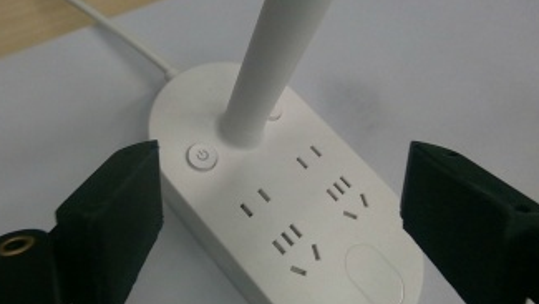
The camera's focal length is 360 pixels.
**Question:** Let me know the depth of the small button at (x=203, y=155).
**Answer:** about 19 centimeters

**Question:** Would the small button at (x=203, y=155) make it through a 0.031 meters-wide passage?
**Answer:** yes

